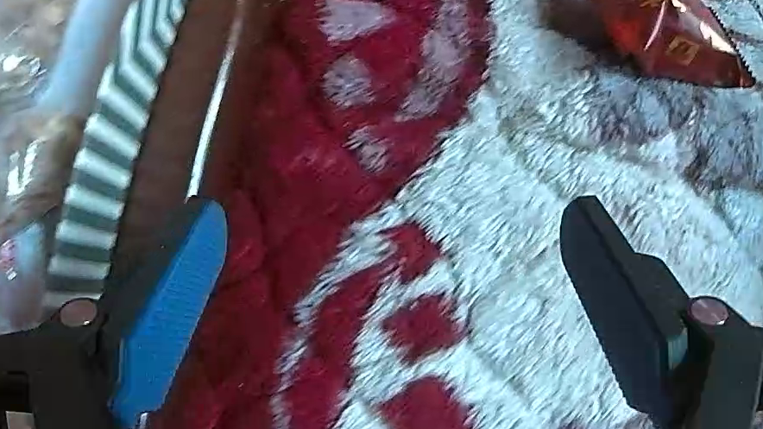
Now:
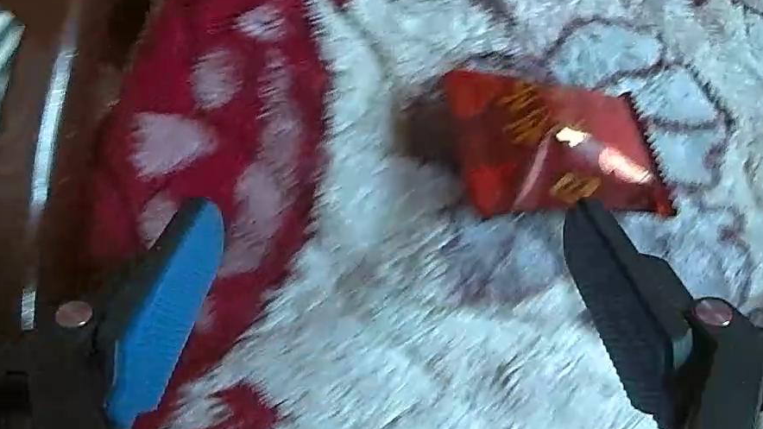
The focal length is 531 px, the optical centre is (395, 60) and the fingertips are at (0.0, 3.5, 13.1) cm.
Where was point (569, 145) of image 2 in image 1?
[680, 10]
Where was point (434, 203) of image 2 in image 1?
[578, 62]
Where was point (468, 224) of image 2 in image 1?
[604, 77]
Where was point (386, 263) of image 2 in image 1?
[543, 104]
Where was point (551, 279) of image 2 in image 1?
[665, 128]
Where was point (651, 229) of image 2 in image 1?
[734, 103]
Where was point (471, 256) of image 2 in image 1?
[608, 101]
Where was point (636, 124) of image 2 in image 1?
[719, 24]
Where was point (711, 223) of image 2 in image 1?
out of view
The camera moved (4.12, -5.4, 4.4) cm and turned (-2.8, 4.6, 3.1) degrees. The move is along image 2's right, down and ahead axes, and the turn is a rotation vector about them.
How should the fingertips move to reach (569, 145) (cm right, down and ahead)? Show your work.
In image 1: (680, 10)
Lens distortion: large, but it has little effect on this depth
Without the rotation = (680, 10) rotated by (2.8, -4.6, -3.1) degrees = (625, -28)
Parallax in y = -28 - 145 = -173 px
Pixels from centre = -28 - 60 = -88 px
Depth = (focal length * move down - pixels from centre * move ahead) / parallax = (531 * (-5.4) - (-88) * 4.4) / (-173) = (-2867.4 - (-387.2)) / (-173) = -2480.2 / (-173) = 14.3 cm
Right of the camera ≈ 4.9 cm
Down from the camera ≈ 2.4 cm
Offset = (right, down, depth) - fingertips = (4.9, 2.4, 14.3) - (0.0, 3.5, 13.1) = (4.9, -1.1, 1.2) cm
Between the fingers? maybe
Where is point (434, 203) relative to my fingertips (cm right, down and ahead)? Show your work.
In image 1: (578, 62)
Lens distortion: small
Without the rotation = (578, 62) rotated by (2.8, -4.6, -3.1) degrees = (531, 28)
Parallax in y = 28 - 203 = -175 px
Pixels from centre = 28 - 60 = -32 px
Depth = (focal length * move down - pixels from centre * move ahead) / parallax = (531 * (-5.4) - (-32) * 4.4) / (-175) = (-2867.4 - (-140.8)) / (-175) = -2726.6 / (-175) = 15.6 cm
Right of the camera = (x - centre x) * depth / focal length = (434 - 395) * 15.6 / 531 = 1.1 cm
Down from the camera = (y - centre y) * depth / focal length = (203 - 60) * 15.6 / 531 = 4.2 cm
Offset = (right, down, depth) - fingertips = (1.1, 4.2, 15.6) - (0.0, 3.5, 13.1) = (1.1, 0.7, 2.5) cm
Between the fingers? no
